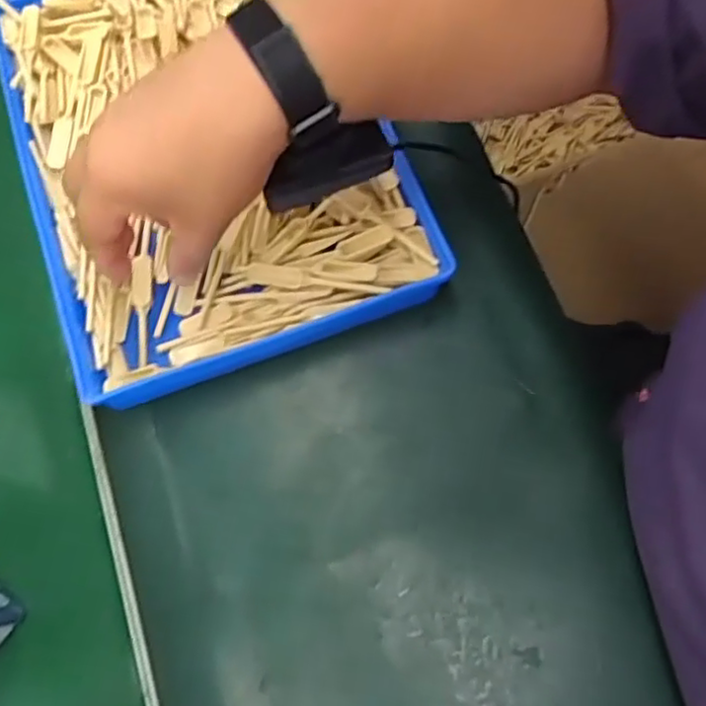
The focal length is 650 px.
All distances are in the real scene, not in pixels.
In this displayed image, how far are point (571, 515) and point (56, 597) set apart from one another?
1.018 ft

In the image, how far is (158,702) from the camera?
0.361m

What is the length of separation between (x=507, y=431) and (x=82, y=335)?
0.266m

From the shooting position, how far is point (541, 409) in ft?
1.349

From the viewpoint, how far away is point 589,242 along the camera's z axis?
0.674 metres

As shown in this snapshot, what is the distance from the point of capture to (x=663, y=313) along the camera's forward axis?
68.5cm

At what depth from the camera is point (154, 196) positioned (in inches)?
12.10

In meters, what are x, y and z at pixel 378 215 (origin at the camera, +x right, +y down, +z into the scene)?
(0.016, -0.085, 0.405)

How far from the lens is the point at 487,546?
38.9 centimetres

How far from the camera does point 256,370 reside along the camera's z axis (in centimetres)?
41.2

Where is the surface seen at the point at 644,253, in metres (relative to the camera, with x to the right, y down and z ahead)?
(0.290, -0.101, 0.672)

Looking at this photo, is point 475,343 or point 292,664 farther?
point 475,343

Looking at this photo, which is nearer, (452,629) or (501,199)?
(452,629)

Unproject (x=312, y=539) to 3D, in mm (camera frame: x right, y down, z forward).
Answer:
(-24, 110, 390)

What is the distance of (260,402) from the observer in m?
0.408

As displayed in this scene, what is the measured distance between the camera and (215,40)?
0.289m

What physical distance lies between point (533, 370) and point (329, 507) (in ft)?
0.500

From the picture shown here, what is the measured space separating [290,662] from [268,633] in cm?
2.0

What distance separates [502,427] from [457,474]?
0.132 feet

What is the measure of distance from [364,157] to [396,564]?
0.230 meters

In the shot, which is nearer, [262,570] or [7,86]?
[262,570]
